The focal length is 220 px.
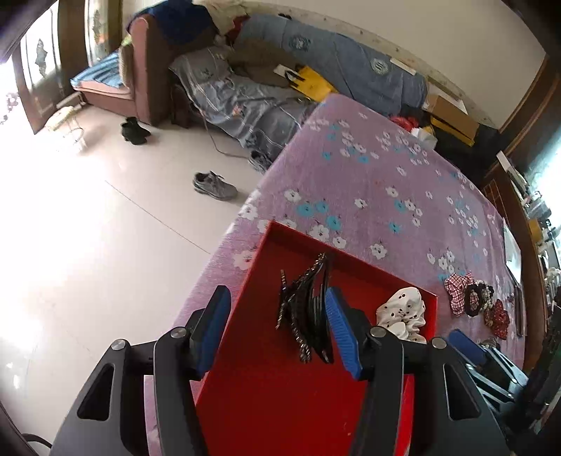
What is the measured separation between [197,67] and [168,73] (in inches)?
9.99

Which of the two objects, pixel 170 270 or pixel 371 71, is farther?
pixel 371 71

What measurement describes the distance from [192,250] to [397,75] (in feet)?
5.389

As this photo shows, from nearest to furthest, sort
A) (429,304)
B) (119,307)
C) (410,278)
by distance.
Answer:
(429,304), (410,278), (119,307)

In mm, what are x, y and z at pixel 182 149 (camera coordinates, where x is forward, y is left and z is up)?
(1267, 653, 573)

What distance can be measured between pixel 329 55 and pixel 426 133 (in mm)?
821

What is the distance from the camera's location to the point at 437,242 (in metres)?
0.308

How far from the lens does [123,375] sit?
48mm

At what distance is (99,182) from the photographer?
3.359ft

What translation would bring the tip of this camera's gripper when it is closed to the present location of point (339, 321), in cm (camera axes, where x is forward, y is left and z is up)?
(-4.0, -2.8, -0.5)

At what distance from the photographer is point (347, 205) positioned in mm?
289

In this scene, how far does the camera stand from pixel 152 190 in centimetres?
108.2

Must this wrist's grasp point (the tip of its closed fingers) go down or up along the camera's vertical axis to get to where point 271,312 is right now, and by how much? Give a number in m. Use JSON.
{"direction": "down", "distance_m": 0.037}

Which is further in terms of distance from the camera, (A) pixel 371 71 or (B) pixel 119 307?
(A) pixel 371 71

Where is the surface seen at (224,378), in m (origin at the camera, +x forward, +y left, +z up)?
(0.153, 0.047, -0.125)

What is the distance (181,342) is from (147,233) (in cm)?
110.0

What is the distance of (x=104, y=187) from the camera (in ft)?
3.329

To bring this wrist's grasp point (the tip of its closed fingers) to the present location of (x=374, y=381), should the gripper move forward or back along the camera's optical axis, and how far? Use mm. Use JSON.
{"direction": "back", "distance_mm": 79}

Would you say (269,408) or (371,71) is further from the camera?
(371,71)

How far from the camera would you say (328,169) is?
0.312 meters

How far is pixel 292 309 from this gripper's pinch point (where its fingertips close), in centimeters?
4.7

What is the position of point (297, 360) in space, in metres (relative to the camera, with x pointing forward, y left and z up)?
(0.176, -0.017, -0.117)

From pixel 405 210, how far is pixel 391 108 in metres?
1.240

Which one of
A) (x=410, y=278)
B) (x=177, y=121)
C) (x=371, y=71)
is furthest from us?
(x=177, y=121)

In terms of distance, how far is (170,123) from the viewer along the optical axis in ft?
4.514

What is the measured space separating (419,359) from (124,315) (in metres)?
1.083

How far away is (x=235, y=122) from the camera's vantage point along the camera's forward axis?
3.611 ft
